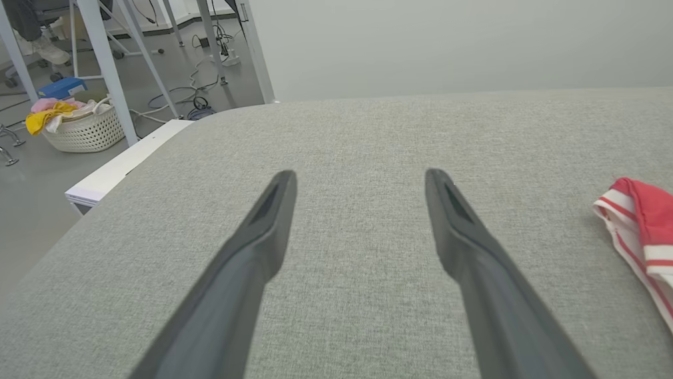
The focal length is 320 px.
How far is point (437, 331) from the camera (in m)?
0.18
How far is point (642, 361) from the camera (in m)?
0.15
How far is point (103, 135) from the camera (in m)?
1.22
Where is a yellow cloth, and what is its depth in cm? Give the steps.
Pixel: (37, 119)
Edge pixels: (26, 128), (67, 103)
Size in pixels = sqrt((67 - 26)^2 + (128 - 103)^2) = 48 px
True size: about 16.6 cm
Distance = focal length * true size / size in pixels = 320 * 16.6 / 48 = 110.7 cm
